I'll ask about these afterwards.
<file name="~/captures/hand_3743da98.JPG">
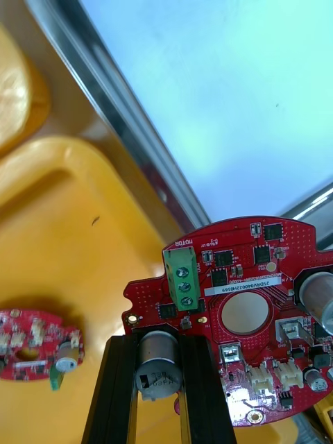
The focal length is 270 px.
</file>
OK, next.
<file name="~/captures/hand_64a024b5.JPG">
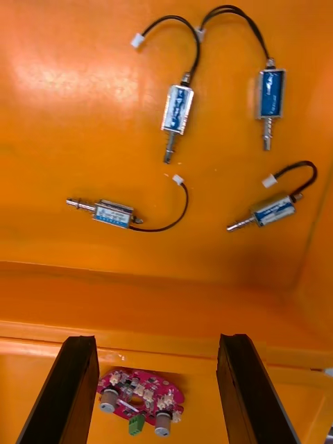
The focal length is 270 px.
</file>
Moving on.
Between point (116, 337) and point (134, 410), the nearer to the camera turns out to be point (116, 337).
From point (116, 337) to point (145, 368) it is 0.033 m.
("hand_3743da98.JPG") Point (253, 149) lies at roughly 0.199 m from the camera.
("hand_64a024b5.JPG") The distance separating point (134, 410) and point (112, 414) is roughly 0.030 m.
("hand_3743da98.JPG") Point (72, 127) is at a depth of 0.177 m.
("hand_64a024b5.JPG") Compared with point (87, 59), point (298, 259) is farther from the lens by 0.048 m.
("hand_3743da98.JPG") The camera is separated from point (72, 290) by 0.218 m.
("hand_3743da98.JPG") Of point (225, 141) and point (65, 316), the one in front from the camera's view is point (225, 141).
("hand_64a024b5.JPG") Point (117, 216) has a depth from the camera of 0.212 m.
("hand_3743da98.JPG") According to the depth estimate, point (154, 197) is 0.199 m from the camera.
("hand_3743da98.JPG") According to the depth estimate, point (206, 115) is 0.186 m from the camera.
